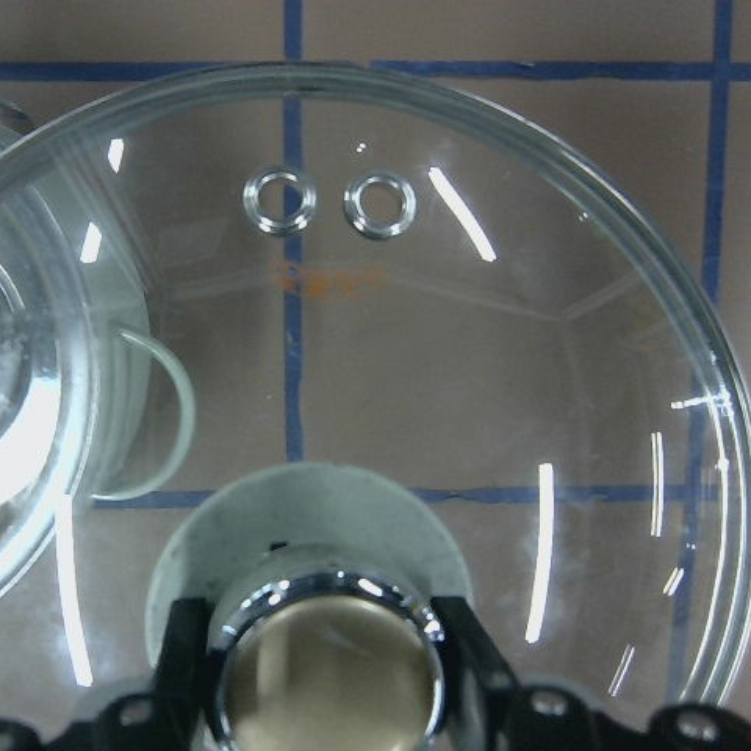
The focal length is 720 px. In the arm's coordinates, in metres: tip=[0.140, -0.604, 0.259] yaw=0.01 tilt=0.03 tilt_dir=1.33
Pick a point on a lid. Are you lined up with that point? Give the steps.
Lid: pixel (266, 337)
Spot straight below the gripper: (319, 642)
Offset right in the image: about -0.009 m
Offset up in the image: about 0.064 m
Image right, in the arm's axes = (cos(yaw), sin(yaw)) = (cos(0.01), sin(0.01)) = (1.000, 0.010)
Image up, in the arm's axes = (-sin(yaw), cos(yaw)) = (-0.010, 1.000)
Move = offset right * image right + offset up * image up = -0.009 * (1.000, 0.010) + 0.064 * (-0.010, 1.000) = (-0.010, 0.064) m
Goal = tip + move = (0.140, -0.604) + (-0.010, 0.064) = (0.130, -0.540) m
Distance to move = sqrt((-0.010)^2 + 0.064^2) = 0.065 m
Lined up (within 0.02 m)? 0.065 >= 0.02, so no
